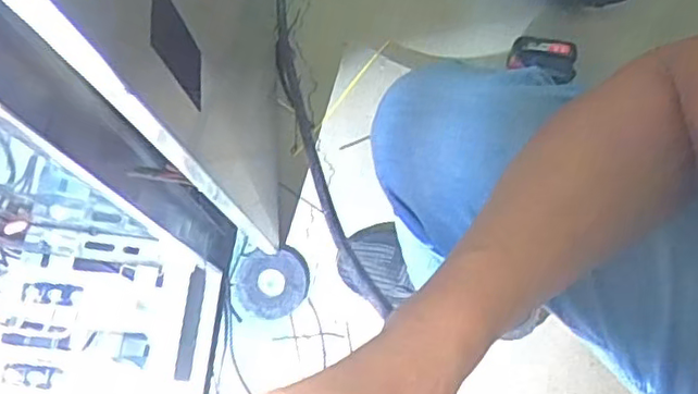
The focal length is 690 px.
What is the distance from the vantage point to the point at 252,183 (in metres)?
1.005

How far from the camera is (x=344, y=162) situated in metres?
1.051

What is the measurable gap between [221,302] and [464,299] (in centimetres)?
68.5

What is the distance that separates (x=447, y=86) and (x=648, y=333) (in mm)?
257

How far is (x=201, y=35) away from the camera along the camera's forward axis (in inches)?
42.59

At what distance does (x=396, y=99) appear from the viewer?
50.3 centimetres

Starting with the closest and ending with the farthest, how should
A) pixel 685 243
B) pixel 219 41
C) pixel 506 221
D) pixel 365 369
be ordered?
1. pixel 365 369
2. pixel 506 221
3. pixel 685 243
4. pixel 219 41

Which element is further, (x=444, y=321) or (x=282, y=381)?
(x=282, y=381)

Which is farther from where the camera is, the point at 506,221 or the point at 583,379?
the point at 583,379

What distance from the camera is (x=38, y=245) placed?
34.64 inches

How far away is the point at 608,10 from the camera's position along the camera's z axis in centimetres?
103.7

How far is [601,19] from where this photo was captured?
40.93 inches

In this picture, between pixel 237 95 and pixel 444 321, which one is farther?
pixel 237 95

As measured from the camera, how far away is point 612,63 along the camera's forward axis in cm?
106.0

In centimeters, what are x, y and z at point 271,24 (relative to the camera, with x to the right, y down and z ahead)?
(-12.3, -27.3, 109.1)

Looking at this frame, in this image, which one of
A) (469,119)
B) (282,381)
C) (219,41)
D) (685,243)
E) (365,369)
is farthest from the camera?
(219,41)

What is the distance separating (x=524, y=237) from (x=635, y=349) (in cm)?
26.3

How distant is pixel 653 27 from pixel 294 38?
0.555m

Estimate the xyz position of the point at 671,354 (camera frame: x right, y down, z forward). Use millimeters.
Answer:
(251, 122, 537)

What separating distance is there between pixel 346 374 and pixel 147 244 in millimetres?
632

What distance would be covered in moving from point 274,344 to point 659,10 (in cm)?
75.6

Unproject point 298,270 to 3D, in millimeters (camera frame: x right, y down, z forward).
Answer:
(-71, 104, 974)

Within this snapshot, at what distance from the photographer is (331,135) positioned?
41.60 inches
